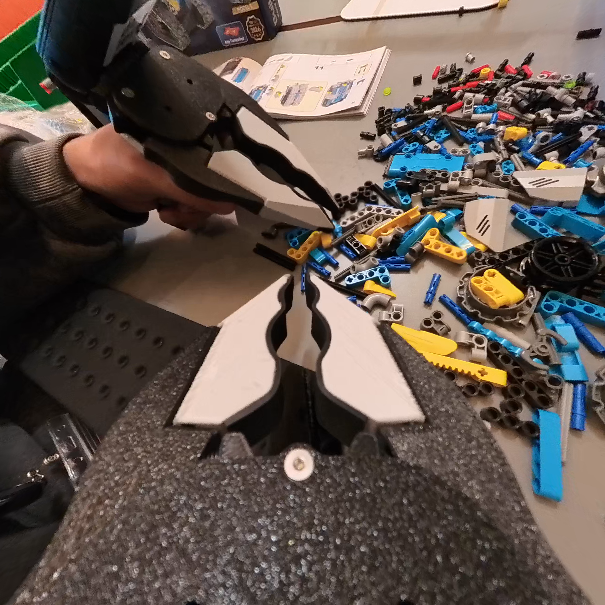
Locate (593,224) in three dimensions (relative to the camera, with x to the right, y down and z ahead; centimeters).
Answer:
(18.0, -4.8, 15.7)

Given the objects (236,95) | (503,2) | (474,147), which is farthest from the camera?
(503,2)

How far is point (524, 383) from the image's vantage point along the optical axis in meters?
0.133

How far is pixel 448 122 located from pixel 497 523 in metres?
0.284

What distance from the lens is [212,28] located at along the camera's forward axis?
432 mm

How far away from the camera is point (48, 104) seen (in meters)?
0.458

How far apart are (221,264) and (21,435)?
8.51 inches

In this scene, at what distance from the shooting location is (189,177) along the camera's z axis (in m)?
0.150

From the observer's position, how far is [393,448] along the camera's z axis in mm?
58

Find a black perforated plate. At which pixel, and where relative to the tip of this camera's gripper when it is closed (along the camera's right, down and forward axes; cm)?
[98, 343], offset (-16.6, 4.9, 5.5)

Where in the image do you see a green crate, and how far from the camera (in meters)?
[19,65], 0.409 meters

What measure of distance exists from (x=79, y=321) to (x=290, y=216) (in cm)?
21.0

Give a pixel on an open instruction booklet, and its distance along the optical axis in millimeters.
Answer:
(314, 82), 321 millimeters

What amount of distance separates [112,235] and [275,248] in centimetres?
15.4

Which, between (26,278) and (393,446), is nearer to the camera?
(393,446)

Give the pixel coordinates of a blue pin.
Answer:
[303, 278]

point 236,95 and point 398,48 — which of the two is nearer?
point 236,95

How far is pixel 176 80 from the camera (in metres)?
0.157

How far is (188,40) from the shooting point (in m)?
0.461

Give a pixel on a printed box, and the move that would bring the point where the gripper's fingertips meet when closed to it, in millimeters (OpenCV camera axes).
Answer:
[249,23], offset (-85, -436, 258)

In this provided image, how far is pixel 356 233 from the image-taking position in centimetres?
20.4

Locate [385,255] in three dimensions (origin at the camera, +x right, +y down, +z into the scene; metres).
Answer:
(0.064, -0.036, 0.194)
